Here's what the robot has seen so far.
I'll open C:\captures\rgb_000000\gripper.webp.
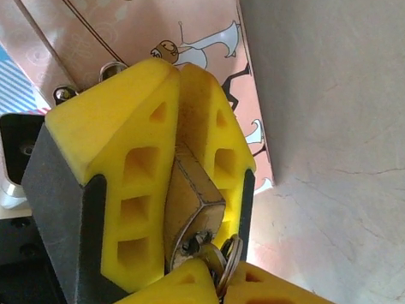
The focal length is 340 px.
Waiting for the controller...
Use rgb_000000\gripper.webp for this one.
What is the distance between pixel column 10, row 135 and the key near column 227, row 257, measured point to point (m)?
0.124 m
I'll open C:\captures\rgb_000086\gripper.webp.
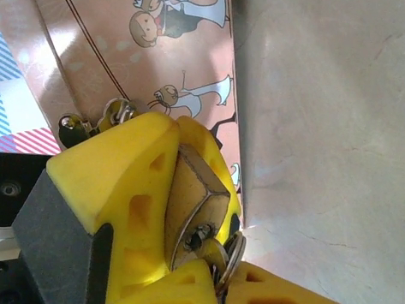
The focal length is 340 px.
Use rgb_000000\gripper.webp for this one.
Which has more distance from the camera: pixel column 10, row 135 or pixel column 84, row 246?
pixel column 10, row 135
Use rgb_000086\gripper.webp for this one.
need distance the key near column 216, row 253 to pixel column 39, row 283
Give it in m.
0.052 m
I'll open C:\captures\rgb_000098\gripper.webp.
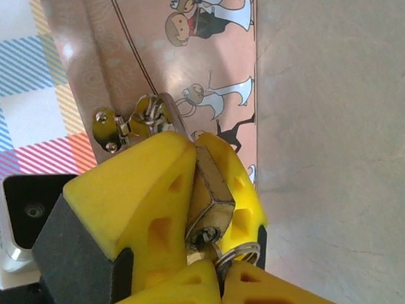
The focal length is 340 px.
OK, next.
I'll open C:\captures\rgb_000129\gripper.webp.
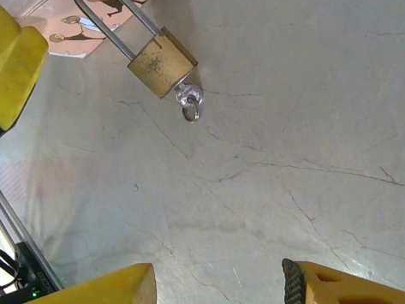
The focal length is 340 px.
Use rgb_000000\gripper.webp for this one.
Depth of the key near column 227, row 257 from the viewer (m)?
0.086 m
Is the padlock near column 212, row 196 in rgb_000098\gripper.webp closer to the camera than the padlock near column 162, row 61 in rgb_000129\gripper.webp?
yes
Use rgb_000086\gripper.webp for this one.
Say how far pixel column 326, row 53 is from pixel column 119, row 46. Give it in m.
0.077 m
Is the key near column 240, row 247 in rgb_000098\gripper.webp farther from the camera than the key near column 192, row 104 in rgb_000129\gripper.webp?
no
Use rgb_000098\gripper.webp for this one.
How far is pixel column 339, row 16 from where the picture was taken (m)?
0.101 m
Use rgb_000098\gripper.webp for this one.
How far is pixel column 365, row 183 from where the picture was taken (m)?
0.109 m
